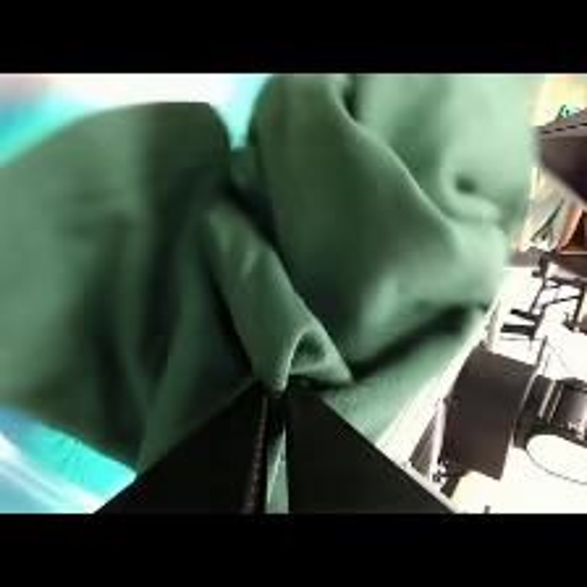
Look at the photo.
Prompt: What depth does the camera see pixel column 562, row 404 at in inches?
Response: ~25.3 inches

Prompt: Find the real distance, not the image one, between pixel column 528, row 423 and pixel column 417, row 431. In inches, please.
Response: ~4.8 inches

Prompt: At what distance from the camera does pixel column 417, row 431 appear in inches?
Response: ~24.4 inches

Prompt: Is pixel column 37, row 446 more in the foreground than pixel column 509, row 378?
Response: Yes

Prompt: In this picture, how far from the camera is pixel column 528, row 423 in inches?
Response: ~25.5 inches

